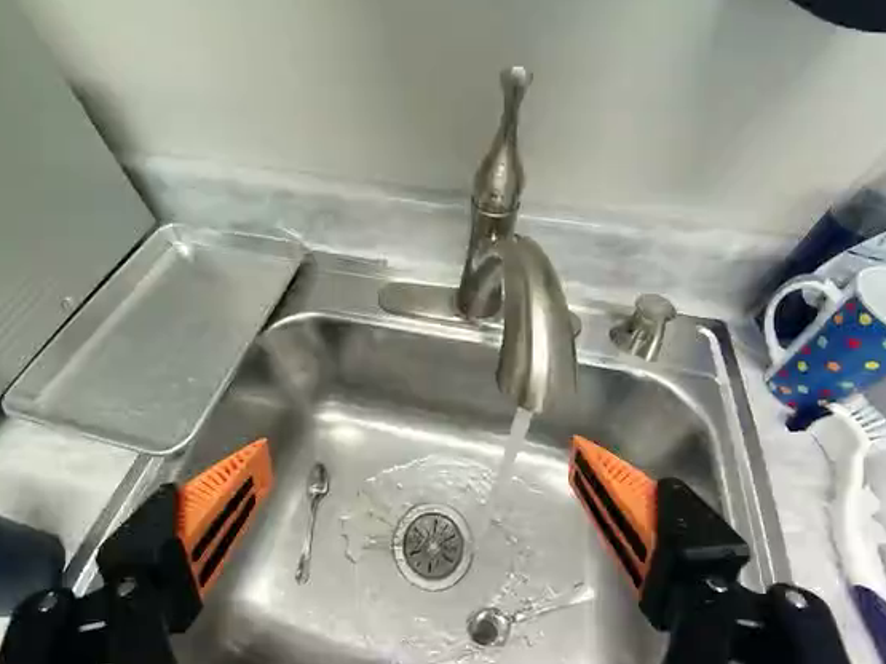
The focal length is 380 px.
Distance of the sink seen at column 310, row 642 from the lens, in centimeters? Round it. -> around 48 centimeters
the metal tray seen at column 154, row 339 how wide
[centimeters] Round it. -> around 32 centimeters
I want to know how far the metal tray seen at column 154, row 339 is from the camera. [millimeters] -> around 470 millimeters
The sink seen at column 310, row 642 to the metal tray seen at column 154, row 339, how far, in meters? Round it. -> around 0.43 meters
